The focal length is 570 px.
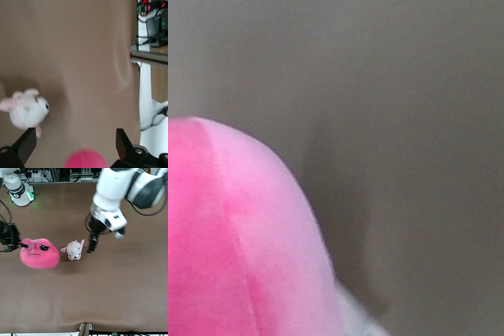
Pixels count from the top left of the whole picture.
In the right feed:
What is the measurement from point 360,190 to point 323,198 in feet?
0.125

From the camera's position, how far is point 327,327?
0.181 meters

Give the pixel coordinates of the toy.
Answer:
(179, 287)

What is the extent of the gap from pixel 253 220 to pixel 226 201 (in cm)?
1.1

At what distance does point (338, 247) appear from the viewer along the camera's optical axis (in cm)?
60.8

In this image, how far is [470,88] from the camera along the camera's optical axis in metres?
0.589

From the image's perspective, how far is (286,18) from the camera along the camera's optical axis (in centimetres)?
53.5

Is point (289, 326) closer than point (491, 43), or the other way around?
point (289, 326)

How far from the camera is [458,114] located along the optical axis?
59.4 cm

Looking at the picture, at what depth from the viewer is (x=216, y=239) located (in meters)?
0.167

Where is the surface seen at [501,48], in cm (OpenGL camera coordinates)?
(15.2, 11.2, -58.3)

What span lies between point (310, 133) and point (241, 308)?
41.3 cm

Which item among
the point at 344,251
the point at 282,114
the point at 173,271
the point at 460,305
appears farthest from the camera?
the point at 460,305

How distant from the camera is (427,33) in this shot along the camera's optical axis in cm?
56.5

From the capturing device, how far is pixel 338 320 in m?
0.189

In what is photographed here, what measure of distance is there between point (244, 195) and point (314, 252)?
0.032 meters

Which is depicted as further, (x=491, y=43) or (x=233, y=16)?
(x=491, y=43)

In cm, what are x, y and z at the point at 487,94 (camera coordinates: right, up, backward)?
(14.2, 6.9, -59.4)
